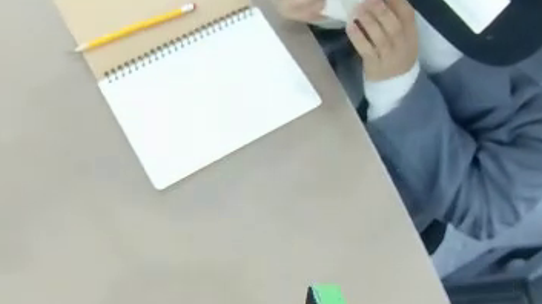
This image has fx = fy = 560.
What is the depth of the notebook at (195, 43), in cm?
65.5
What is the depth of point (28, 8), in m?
0.630
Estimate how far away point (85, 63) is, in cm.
61.1
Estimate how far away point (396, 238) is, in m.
0.568
